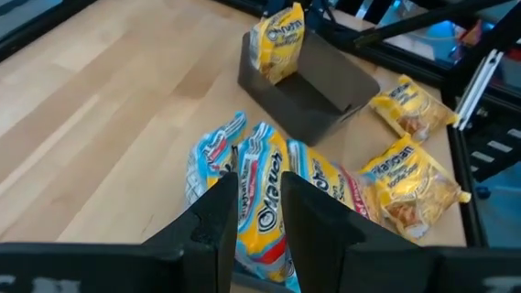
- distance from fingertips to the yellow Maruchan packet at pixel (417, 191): 376 millimetres
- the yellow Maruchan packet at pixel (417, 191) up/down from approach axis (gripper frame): 155 millimetres down
